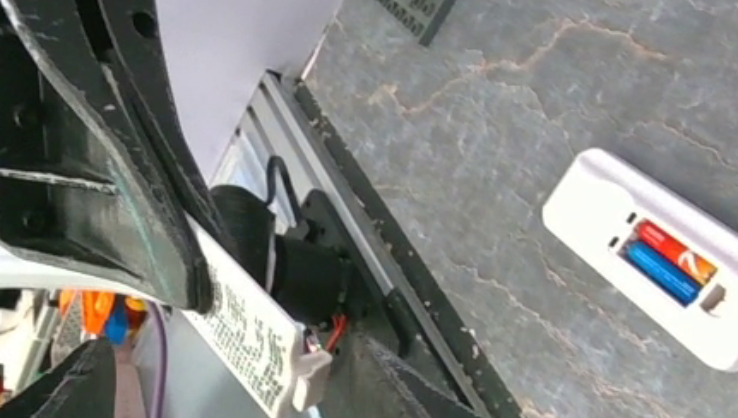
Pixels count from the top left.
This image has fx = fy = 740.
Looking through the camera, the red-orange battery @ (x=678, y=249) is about 35 centimeters away.
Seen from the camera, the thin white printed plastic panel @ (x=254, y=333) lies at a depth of 15 centimeters.
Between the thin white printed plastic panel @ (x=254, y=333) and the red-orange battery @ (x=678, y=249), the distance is 26 centimeters.
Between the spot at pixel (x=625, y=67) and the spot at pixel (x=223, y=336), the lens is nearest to the spot at pixel (x=223, y=336).
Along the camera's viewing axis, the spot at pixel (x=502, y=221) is 47 centimeters out.
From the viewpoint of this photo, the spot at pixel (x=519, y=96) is 49 centimeters away.
